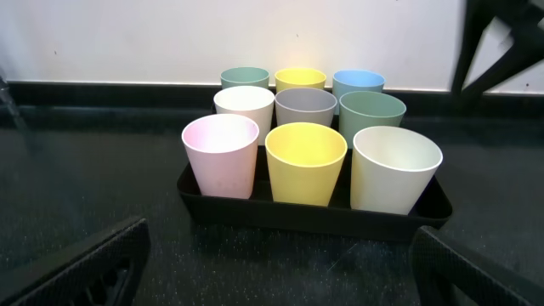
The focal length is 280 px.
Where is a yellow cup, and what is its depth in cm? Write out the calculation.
Pixel: (307, 147)
Endpoints: (300, 203), (308, 123)
Apparent size = √((308 - 300)² + (203 - 123)²) = 80 px
Actual size ≈ 9.2 cm
Depth = focal length × actual size / apparent size = 280 × 9.2 / 80 = 32.2 cm
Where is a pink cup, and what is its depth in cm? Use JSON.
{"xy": [219, 136], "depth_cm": 33.9}
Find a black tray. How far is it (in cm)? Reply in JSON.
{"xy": [256, 212], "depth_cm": 28.3}
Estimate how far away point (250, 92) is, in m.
0.411
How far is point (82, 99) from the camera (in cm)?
57.2
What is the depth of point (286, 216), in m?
0.285
